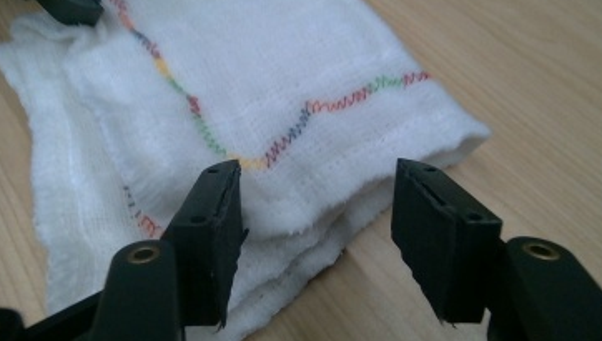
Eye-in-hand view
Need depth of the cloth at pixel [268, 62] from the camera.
Approx. 4.7 inches
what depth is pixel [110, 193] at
Approx. 3.9 inches
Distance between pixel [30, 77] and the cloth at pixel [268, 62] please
Approx. 3.7 inches
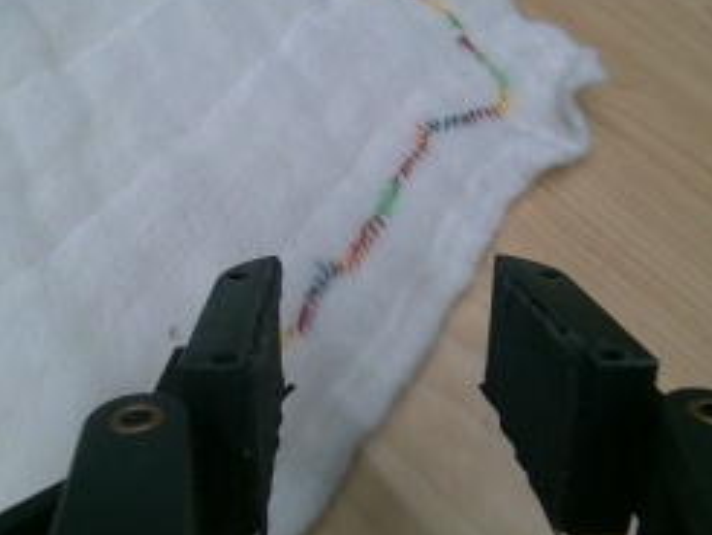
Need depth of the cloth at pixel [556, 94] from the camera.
Approx. 8.0 inches
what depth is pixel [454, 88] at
Approx. 7.8 inches
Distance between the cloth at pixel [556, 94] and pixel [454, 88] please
Approx. 1.3 inches
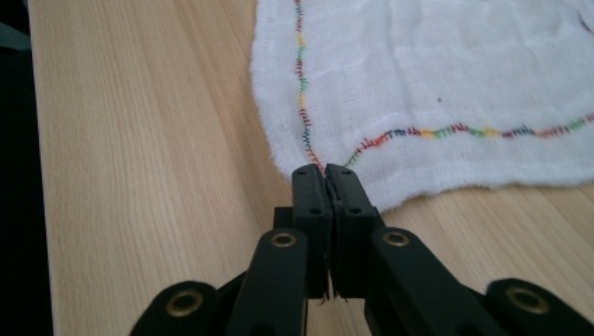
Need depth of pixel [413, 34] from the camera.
Approx. 7.2 inches
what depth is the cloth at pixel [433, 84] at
Approx. 6.6 inches
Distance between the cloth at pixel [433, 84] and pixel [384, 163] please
Approx. 2.7 inches
